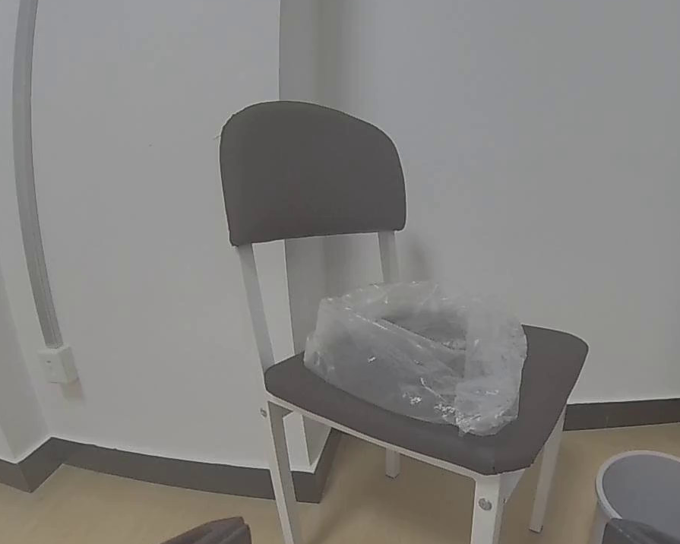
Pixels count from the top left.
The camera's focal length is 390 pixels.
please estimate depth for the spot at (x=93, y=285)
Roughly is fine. about 32 in
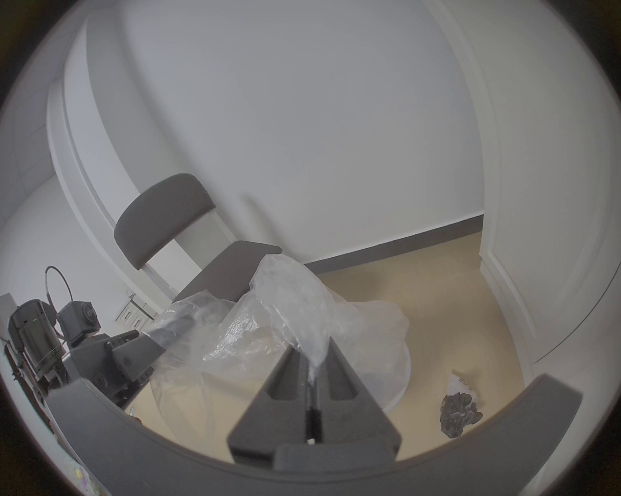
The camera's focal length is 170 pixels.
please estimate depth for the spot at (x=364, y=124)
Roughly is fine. about 18 in
